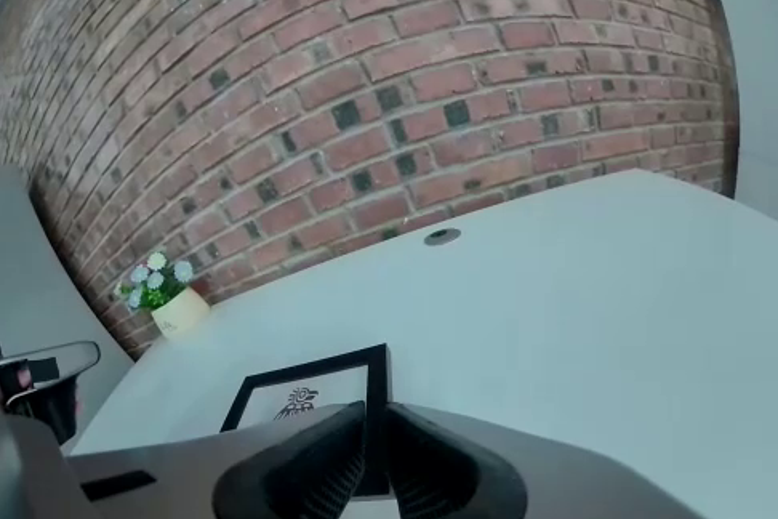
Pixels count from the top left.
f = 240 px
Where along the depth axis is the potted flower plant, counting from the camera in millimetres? 375 mm
